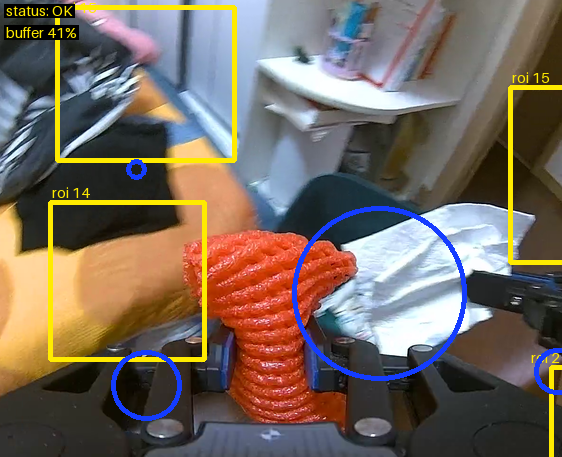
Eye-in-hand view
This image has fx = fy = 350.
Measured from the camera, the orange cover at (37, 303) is 32.8 centimetres away.
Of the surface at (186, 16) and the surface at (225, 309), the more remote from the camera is the surface at (186, 16).
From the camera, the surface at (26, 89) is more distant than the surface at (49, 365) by 8.2 centimetres.
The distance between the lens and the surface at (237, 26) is 85.8 centimetres.
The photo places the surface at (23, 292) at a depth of 32.8 centimetres.
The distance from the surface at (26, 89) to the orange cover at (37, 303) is 31.8 centimetres.
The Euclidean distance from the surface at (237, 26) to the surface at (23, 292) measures 83.8 centimetres.
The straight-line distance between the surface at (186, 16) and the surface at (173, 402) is 124.8 centimetres.
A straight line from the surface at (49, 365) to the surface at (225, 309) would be 33.3 centimetres long.
